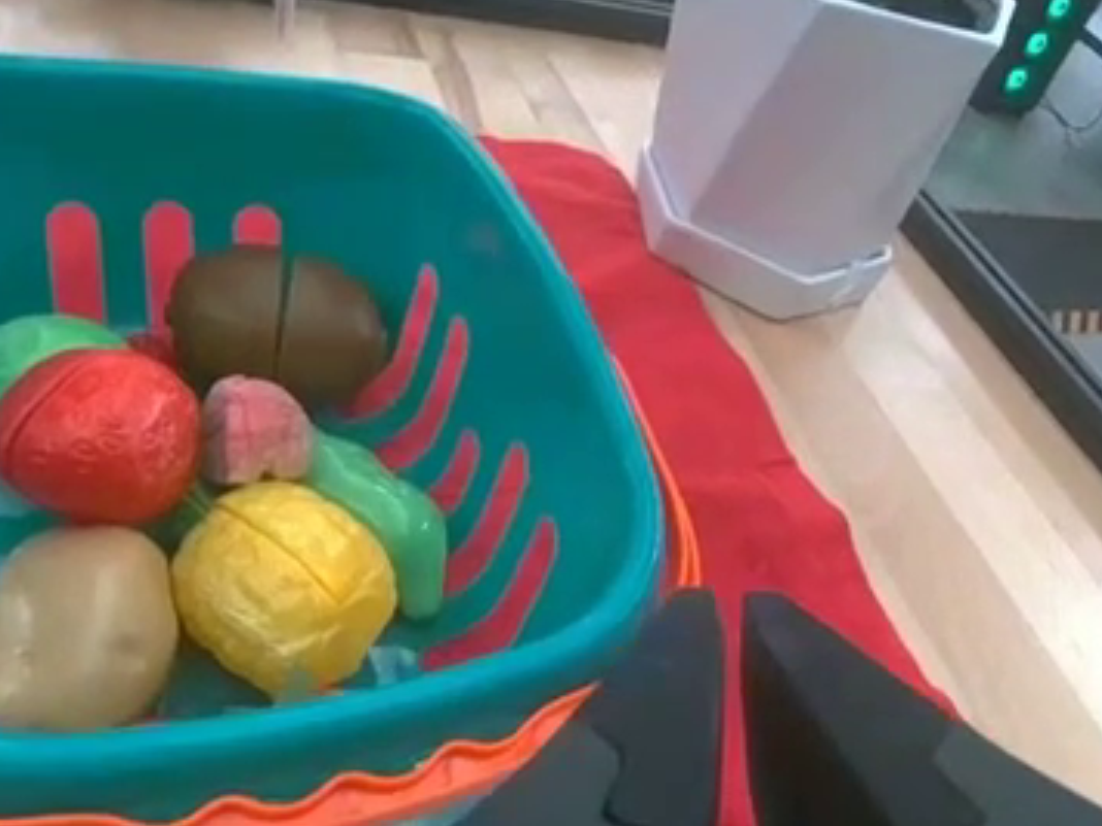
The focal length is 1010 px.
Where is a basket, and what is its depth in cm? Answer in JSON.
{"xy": [4, 187], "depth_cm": 28.3}
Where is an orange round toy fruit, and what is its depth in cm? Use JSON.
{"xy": [94, 422], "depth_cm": 23.3}
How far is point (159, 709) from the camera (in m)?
0.242
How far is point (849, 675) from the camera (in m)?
0.085
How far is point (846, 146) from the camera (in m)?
0.409
